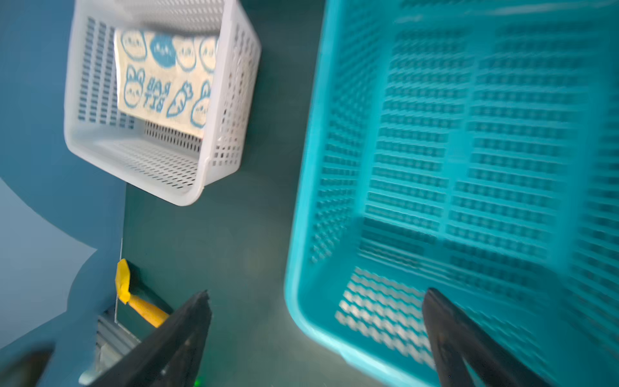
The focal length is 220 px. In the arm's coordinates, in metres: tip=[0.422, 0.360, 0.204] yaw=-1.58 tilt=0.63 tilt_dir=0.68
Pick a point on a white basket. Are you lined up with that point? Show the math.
White basket: pixel (160, 159)
Where the gripper would land if lowered straight down: (374, 224)
Error right in the picture ≈ -0.338 m
Error up in the picture ≈ 0.087 m
Picture right, in the arm's axes = (cos(yaw), sin(yaw)) = (cos(-1.58), sin(-1.58)) = (-0.009, -1.000)
Picture up, in the arm's axes = (-sin(yaw), cos(yaw)) = (1.000, -0.009)
Move = error right * picture right + error up * picture up = -0.338 * (-0.009, -1.000) + 0.087 * (1.000, -0.009) = (0.090, 0.337) m
Goal = tip + move = (0.422, 0.360) + (0.090, 0.337) = (0.512, 0.697) m
Distance to move = sqrt(0.090^2 + 0.337^2) = 0.349 m
Lined up (within 0.02 m)? 0.349 >= 0.02, so no
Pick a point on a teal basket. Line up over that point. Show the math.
Teal basket: pixel (458, 187)
Where the gripper would land if lowered straight down: (374, 224)
Error right in the picture ≈ 0.090 m
Error up in the picture ≈ 0.045 m
Picture right, in the arm's axes = (cos(yaw), sin(yaw)) = (cos(-1.58), sin(-1.58)) = (-0.009, -1.000)
Picture up, in the arm's axes = (-sin(yaw), cos(yaw)) = (1.000, -0.009)
Move = error right * picture right + error up * picture up = 0.090 * (-0.009, -1.000) + 0.045 * (1.000, -0.009) = (0.044, -0.090) m
Goal = tip + move = (0.422, 0.360) + (0.044, -0.090) = (0.466, 0.270) m
Distance to move = sqrt(0.044^2 + (-0.090)^2) = 0.100 m
Lined up to begin with (within 0.02 m)? 0.100 >= 0.02, so no
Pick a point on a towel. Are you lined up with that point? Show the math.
Towel: pixel (164, 65)
Where the gripper would land if lowered straight down: (374, 224)
Error right in the picture ≈ -0.324 m
Error up in the picture ≈ 0.230 m
Picture right, in the arm's axes = (cos(yaw), sin(yaw)) = (cos(-1.58), sin(-1.58)) = (-0.009, -1.000)
Picture up, in the arm's axes = (-sin(yaw), cos(yaw)) = (1.000, -0.009)
Move = error right * picture right + error up * picture up = -0.324 * (-0.009, -1.000) + 0.230 * (1.000, -0.009) = (0.233, 0.322) m
Goal = tip + move = (0.422, 0.360) + (0.233, 0.322) = (0.655, 0.682) m
Distance to move = sqrt(0.233^2 + 0.322^2) = 0.397 m
Lined up (within 0.02 m)? 0.397 >= 0.02, so no
